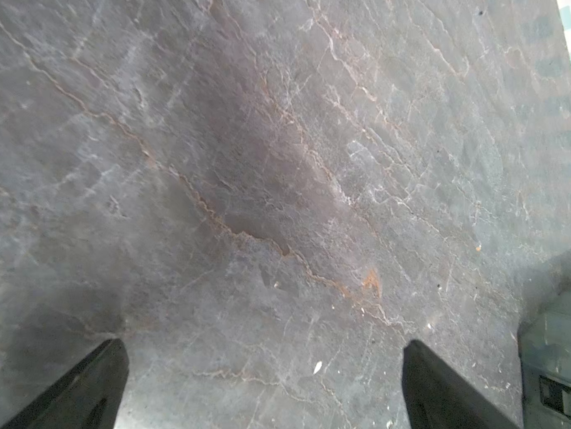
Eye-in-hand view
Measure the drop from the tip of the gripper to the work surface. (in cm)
3.7
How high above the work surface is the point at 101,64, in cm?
0.0
